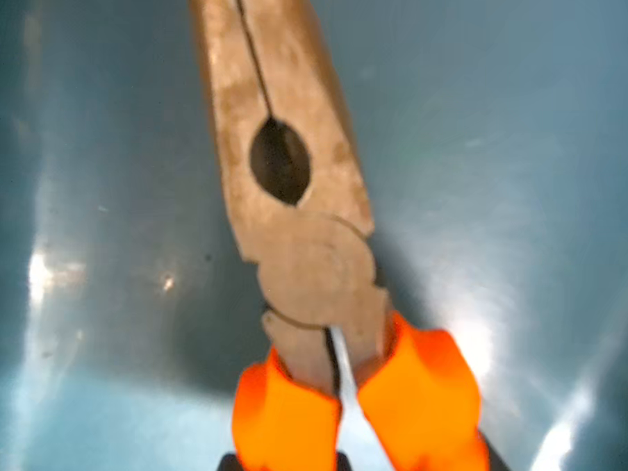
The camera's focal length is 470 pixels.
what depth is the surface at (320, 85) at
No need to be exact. Around 7 cm
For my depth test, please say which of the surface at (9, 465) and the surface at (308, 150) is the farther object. The surface at (9, 465)
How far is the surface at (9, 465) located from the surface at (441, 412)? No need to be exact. Around 11 cm
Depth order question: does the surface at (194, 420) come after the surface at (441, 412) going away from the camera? Yes
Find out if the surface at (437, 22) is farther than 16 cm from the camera No
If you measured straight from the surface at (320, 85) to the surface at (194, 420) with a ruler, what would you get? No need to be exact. Around 9 cm
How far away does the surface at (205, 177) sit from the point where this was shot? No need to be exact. Around 10 cm
